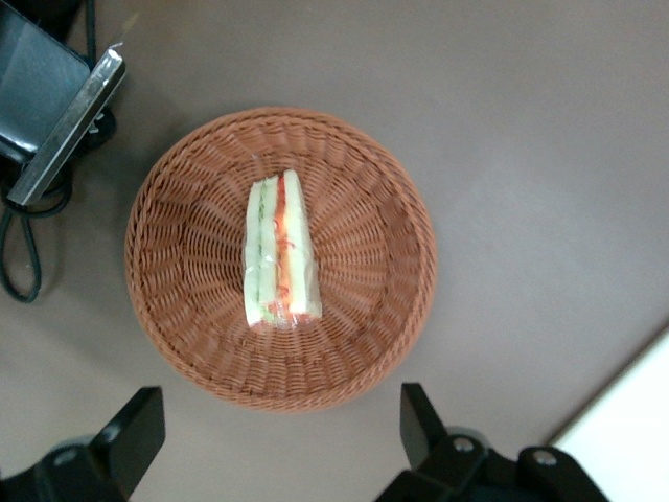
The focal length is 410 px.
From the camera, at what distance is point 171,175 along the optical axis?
0.368 m

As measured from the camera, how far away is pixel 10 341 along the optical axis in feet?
1.485

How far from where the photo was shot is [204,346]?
0.421 meters

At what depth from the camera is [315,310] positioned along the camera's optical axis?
344mm

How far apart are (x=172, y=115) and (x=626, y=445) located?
62.4 centimetres

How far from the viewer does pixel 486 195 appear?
0.419 m

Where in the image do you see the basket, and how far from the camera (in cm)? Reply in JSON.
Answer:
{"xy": [189, 335], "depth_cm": 41.6}

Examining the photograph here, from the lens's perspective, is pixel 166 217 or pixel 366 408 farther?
pixel 366 408

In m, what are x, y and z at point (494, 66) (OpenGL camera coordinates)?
(0.154, 0.186, -0.394)

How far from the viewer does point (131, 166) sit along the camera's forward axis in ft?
1.362

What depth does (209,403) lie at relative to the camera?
467 mm

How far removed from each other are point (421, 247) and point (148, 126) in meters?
0.296

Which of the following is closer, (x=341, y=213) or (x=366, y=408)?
(x=341, y=213)

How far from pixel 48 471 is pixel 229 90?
14.73 inches

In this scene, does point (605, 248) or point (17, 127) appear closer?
point (17, 127)

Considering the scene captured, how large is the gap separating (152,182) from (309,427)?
31.7 centimetres

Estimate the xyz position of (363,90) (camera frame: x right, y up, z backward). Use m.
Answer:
(0.026, 0.163, -0.399)

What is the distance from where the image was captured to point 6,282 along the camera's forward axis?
0.433m
